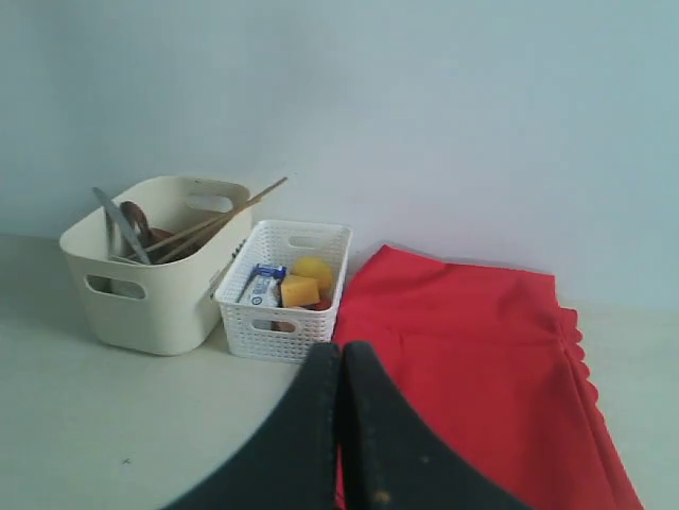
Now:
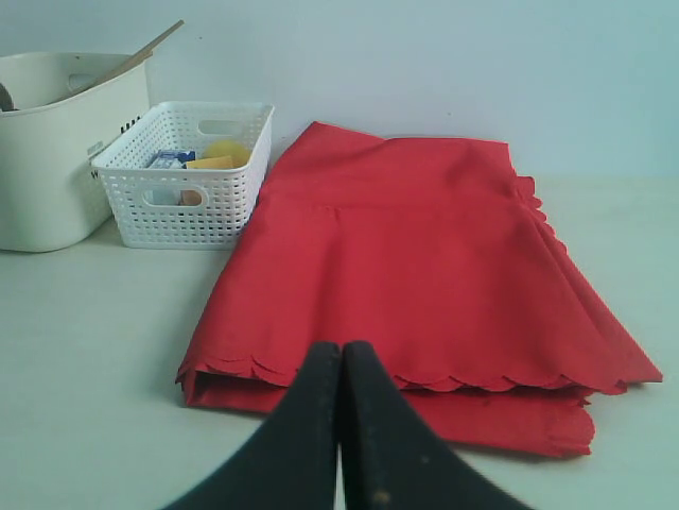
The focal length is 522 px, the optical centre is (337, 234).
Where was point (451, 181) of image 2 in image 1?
[501, 311]
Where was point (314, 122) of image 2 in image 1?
[384, 245]
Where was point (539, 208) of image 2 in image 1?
[579, 343]
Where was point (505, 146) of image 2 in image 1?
[552, 278]
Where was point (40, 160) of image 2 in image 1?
[178, 295]
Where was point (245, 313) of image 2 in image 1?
hidden
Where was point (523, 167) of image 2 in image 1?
[572, 294]
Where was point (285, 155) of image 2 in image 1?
[360, 275]
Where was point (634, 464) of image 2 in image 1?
out of view
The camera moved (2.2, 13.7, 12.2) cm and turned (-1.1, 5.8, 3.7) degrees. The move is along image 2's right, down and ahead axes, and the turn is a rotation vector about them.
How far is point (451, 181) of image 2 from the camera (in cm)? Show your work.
Match in image 1: (501, 311)
Lens distortion: small
With the camera's turn undone = (501, 311) rotated by (1.1, -5.8, -3.7) degrees = (448, 290)
Parallax in y = 290 - 181 = 109 px
Pixels from centre = 290 - 234 = 56 px
Depth = (focal length × move down - pixels from centre × move ahead) / parallax = (522 × 13.7 - 56 × 12.2) / 109 = (7151.4 - 683.2) / 109 = 6468.2 / 109 = 59.3 cm
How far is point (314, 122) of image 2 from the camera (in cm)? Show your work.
Match in image 1: (384, 245)
Lens distortion: small
With the camera's turn undone = (384, 245) rotated by (1.1, -5.8, -3.7) degrees = (331, 234)
Parallax in y = 234 - 122 = 112 px
Pixels from centre = 234 - 234 = 0 px
Depth = (focal length × move down - pixels from centre × move ahead) / parallax = (522 × 13.7 - 0 × 12.2) / 112 = (7151.4 - 0) / 112 = 7151.4 / 112 = 63.9 cm
